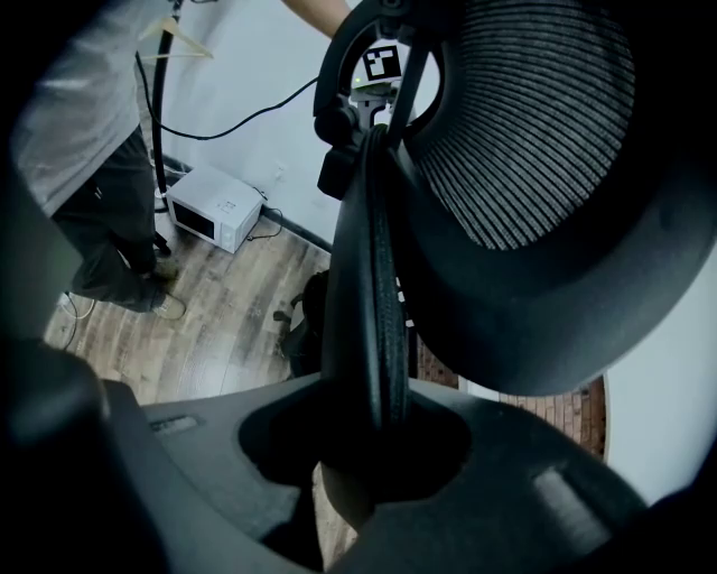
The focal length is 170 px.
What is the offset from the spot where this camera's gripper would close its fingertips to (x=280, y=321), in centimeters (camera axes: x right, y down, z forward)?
(-48.5, 16.9, 88.5)

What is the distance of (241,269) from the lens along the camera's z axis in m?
0.929

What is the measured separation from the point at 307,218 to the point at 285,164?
40.4cm

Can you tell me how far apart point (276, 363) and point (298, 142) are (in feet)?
4.045

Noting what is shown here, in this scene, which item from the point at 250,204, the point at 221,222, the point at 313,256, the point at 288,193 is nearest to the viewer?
the point at 221,222

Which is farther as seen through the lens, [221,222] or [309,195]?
[309,195]

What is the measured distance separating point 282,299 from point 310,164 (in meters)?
0.839

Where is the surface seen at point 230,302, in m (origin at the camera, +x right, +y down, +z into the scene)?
(-0.741, 0.095, 0.833)

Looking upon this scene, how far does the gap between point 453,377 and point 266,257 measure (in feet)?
5.766

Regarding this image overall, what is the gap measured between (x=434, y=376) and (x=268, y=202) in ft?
6.466

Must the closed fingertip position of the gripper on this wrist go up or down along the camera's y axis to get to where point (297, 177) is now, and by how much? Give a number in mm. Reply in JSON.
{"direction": "up", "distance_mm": 700}

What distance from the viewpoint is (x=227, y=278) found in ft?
2.822

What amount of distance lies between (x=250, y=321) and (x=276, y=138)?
1.027 metres

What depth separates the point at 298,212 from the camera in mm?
1109

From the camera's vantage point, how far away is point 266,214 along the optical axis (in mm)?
1105

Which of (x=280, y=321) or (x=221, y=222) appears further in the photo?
(x=280, y=321)

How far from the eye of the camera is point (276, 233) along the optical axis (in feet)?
3.784

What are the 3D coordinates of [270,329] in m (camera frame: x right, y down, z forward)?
(-0.533, 0.261, 0.934)

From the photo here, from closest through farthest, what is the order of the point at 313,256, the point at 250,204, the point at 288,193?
the point at 250,204 → the point at 288,193 → the point at 313,256

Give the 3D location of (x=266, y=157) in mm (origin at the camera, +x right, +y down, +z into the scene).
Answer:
(-537, -739, 765)

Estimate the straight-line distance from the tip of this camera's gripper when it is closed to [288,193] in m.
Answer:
1.182

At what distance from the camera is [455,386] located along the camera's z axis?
1211mm

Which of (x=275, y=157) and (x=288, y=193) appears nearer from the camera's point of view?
(x=275, y=157)

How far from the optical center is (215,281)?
31.82 inches

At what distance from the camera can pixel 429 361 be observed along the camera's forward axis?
4.753 feet

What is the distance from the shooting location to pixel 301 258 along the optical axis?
124.1cm
